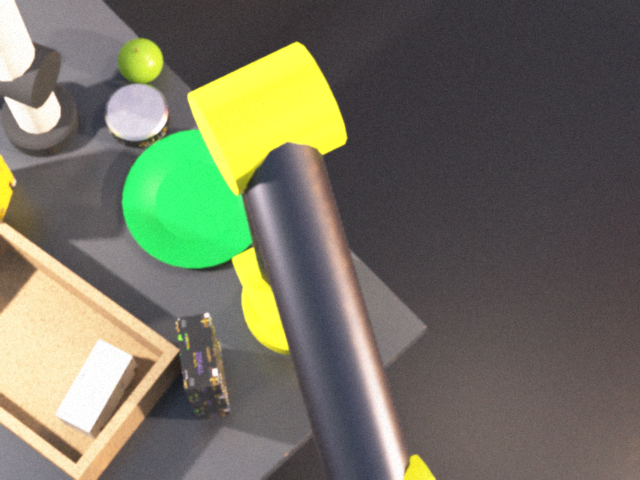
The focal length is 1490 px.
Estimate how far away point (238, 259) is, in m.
1.798
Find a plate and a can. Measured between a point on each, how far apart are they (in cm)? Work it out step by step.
Plate: at (184, 204), depth ~ 198.6 cm
Can: at (137, 115), depth ~ 199.6 cm
Gap in the image plane ~ 13.5 cm
Depth gap = 199.6 - 198.6 = 1.0 cm
Straight-line distance = sqrt(gap in the image plane**2 + depth gap**2) = sqrt(13.5**2 + 1.0**2) = 13.5 cm
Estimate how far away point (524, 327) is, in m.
2.874
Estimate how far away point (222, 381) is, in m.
1.828
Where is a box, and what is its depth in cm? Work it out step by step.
Position in the image: (97, 390)
Edges: (75, 429), (120, 350)
Apparent size = sqrt((120 - 75)**2 + (429 - 350)**2) = 91 px
Real size ~ 11.2 cm
Distance from the camera = focal length * real size / apparent size = 1490 * 11.2 / 91 = 183.4 cm
